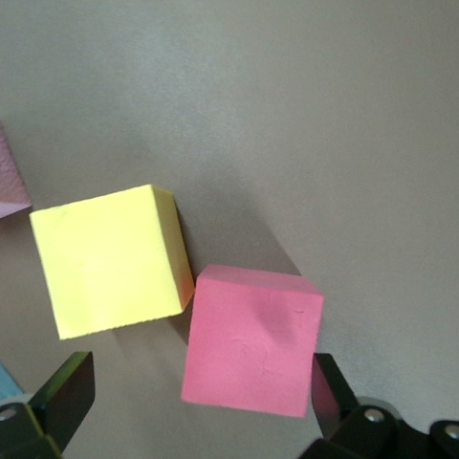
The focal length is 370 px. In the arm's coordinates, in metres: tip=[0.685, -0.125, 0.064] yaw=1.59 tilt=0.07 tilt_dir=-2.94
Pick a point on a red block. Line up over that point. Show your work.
Red block: at (251, 339)
Spot straight below the gripper: (204, 366)
Error right in the picture ≈ 0.023 m
Error up in the picture ≈ 0.012 m
Picture right, in the arm's axes = (cos(yaw), sin(yaw)) = (cos(1.59), sin(1.59)) = (-0.019, 1.000)
Picture up, in the arm's axes = (-sin(yaw), cos(yaw)) = (-1.000, -0.019)
Move = error right × picture right + error up × picture up = 0.023 × (-0.019, 1.000) + 0.012 × (-1.000, -0.019) = (-0.012, 0.023) m
New position = tip + move = (0.685, -0.125) + (-0.012, 0.023) = (0.673, -0.102) m
Distance to move = √((-0.012)² + 0.023²) = 0.026 m
Lined up already (within 0.02 m)? 0.026 ≥ 0.02, so no
